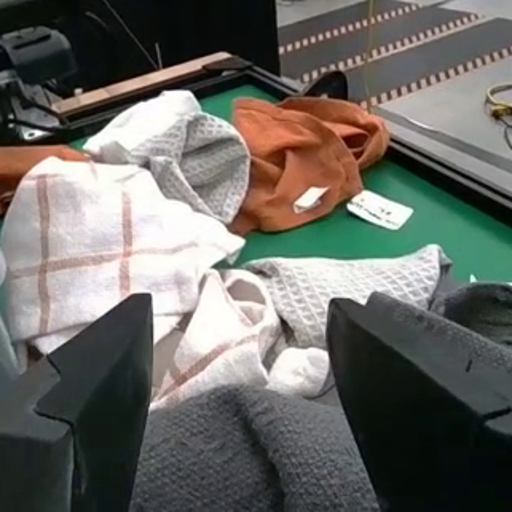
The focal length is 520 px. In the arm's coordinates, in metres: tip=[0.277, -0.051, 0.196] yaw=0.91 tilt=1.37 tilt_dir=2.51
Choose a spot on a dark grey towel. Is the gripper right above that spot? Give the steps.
Dark grey towel: at (249, 448)
Spot straight below the gripper: (271, 473)
Gap right in the picture ≈ -0.006 m
Gap up in the picture ≈ 0.016 m
Picture right, in the arm's axes = (cos(yaw), sin(yaw)) = (cos(0.91), sin(0.91)) = (0.614, 0.790)
Picture up, in the arm's axes = (-sin(yaw), cos(yaw)) = (-0.790, 0.614)
Move = gap right × picture right + gap up × picture up = -0.006 × (0.614, 0.790) + 0.016 × (-0.790, 0.614) = (-0.016, 0.005) m
Goal = tip + move = (0.277, -0.051) + (-0.016, 0.005) = (0.261, -0.046) m
Length of the move = √((-0.016)² + 0.005²) = 0.017 m
Lined up (within 0.02 m)? 0.017 < 0.02, so yes
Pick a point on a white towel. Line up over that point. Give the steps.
White towel: at (168, 137)
Spot straight below the gripper: (271, 473)
Gap right in the picture ≈ -0.052 m
Gap up in the picture ≈ 0.337 m
Picture right, in the arm's axes = (cos(yaw), sin(yaw)) = (cos(0.91), sin(0.91)) = (0.614, 0.790)
Picture up, in the arm's axes = (-sin(yaw), cos(yaw)) = (-0.790, 0.614)
Move = gap right × picture right + gap up × picture up = -0.052 × (0.614, 0.790) + 0.337 × (-0.790, 0.614) = (-0.298, 0.166) m
Goal = tip + move = (0.277, -0.051) + (-0.298, 0.166) = (-0.021, 0.115) m
Length of the move = √((-0.298)² + 0.166²) = 0.341 m
Already lined up (within 0.02 m)? 0.341 ≥ 0.02, so no
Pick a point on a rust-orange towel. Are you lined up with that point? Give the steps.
Rust-orange towel: at (318, 137)
Spot straight below the gripper: (271, 473)
Gap right in the picture ≈ 0.082 m
Gap up in the picture ≈ 0.369 m
Picture right, in the arm's axes = (cos(yaw), sin(yaw)) = (cos(0.91), sin(0.91)) = (0.614, 0.790)
Picture up, in the arm's axes = (-sin(yaw), cos(yaw)) = (-0.790, 0.614)
Move = gap right × picture right + gap up × picture up = 0.082 × (0.614, 0.790) + 0.369 × (-0.790, 0.614) = (-0.241, 0.291) m
Goal = tip + move = (0.277, -0.051) + (-0.241, 0.291) = (0.036, 0.240) m
Length of the move = √((-0.241)² + 0.291²) = 0.378 m
Lined up (within 0.02 m)? 0.378 ≥ 0.02, so no
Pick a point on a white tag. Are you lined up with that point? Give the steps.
White tag: at (370, 206)
Spot straight below the gripper: (271, 473)
Gap right in the picture ≈ 0.117 m
Gap up in the picture ≈ 0.322 m
Picture right, in the arm's axes = (cos(yaw), sin(yaw)) = (cos(0.91), sin(0.91)) = (0.614, 0.790)
Picture up, in the arm's axes = (-sin(yaw), cos(yaw)) = (-0.790, 0.614)
Move = gap right × picture right + gap up × picture up = 0.117 × (0.614, 0.790) + 0.322 × (-0.790, 0.614) = (-0.183, 0.290) m
Goal = tip + move = (0.277, -0.051) + (-0.183, 0.290) = (0.094, 0.239) m
Length of the move = √((-0.183)² + 0.290²) = 0.343 m
Lined up (within 0.02 m)? 0.343 ≥ 0.02, so no
